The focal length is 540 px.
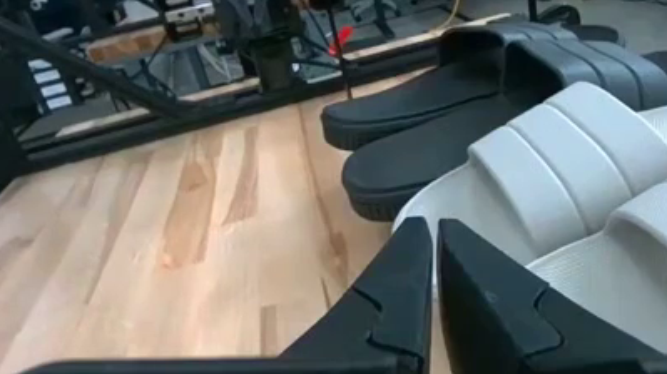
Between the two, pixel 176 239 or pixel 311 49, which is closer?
pixel 176 239

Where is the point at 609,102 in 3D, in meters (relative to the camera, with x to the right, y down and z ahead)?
(0.131, -0.040, 0.244)

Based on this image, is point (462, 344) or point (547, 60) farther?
point (547, 60)

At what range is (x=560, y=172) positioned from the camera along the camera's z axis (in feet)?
0.763

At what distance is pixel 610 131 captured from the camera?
0.231 metres

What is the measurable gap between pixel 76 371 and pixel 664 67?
0.400 metres

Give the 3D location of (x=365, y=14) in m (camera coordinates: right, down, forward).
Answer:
(0.284, -1.511, 4.658)

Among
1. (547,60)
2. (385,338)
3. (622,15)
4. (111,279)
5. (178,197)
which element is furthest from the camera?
(622,15)

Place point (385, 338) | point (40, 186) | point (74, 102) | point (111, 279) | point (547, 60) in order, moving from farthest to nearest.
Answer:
1. point (74, 102)
2. point (40, 186)
3. point (111, 279)
4. point (547, 60)
5. point (385, 338)

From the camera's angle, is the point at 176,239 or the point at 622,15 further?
the point at 622,15

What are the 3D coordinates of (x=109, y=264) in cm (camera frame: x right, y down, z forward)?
(-18.5, 6.4, 48.3)

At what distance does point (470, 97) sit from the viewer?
41.2 centimetres

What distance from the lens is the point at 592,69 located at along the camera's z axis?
12.27 inches

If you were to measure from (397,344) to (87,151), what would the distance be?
2.483 feet

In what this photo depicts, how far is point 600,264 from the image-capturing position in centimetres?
19.9

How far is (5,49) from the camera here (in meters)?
0.681

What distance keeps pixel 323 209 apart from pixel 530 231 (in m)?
0.260

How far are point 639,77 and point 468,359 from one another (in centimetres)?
29.8

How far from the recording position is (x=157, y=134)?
742 mm

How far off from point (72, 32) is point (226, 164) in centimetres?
152.6

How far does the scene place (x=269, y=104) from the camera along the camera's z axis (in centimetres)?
74.2

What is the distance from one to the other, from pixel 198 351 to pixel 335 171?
22.8cm

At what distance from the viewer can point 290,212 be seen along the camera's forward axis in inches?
18.97
